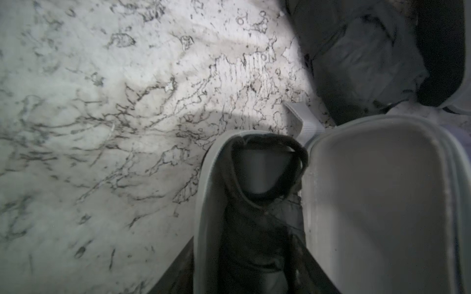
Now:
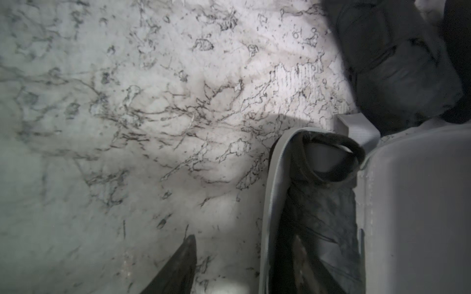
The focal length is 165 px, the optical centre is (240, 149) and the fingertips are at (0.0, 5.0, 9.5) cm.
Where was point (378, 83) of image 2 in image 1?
[330, 70]
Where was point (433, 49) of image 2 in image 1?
[388, 25]
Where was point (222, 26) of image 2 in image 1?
[145, 16]
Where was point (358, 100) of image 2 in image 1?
[318, 90]
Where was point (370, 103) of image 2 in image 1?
[326, 93]
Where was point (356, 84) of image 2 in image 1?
[312, 72]
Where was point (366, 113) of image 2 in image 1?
[327, 104]
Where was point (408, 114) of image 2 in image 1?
[365, 102]
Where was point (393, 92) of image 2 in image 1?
[346, 79]
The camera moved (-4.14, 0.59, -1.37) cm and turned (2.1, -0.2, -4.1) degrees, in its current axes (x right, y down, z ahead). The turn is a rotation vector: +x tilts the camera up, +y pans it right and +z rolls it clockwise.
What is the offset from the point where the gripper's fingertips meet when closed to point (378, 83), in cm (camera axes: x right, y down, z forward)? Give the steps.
Same point in image 1: (330, 70)
Lens distortion: small
Corrected for the turn = (330, 70) rotated by (-2.1, 0.2, 4.1) degrees = (334, 84)
Disparity in x = 334 - 378 = -44 px
Pixels from centre = 334 - 240 = 94 px
Depth = (focal length * move right - pixels from centre * move ahead) / disparity = (165 * (-4.14) - 94 * (-1.37)) / (-44) = (-683.1 - (-128.78)) / (-44) = -554.32 / (-44) = 12.6 cm
Right of the camera ~ 10.5 cm
Down from the camera ~ -4.8 cm
From the fingertips = (right, down, depth) - fingertips = (10.5, -4.8, 12.6) - (0.0, 5.0, 9.5) = (10.5, -9.8, 3.1) cm
Between the fingers? no
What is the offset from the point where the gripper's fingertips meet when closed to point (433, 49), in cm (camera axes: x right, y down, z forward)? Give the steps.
Same point in image 1: (388, 25)
Lens distortion: small
Corrected for the turn = (388, 25) rotated by (-2.1, 0.2, 4.1) degrees = (393, 44)
Disparity in x = 393 - 433 = -40 px
Pixels from centre = 393 - 240 = 153 px
Depth = (focal length * move right - pixels from centre * move ahead) / disparity = (165 * (-4.14) - 153 * (-1.37)) / (-40) = (-683.1 - (-209.61)) / (-40) = -473.49 / (-40) = 11.8 cm
Right of the camera ~ 13.8 cm
Down from the camera ~ -6.8 cm
From the fingertips = (right, down, depth) - fingertips = (13.8, -6.8, 11.8) - (0.0, 5.0, 9.5) = (13.8, -11.8, 2.3) cm
Between the fingers? no
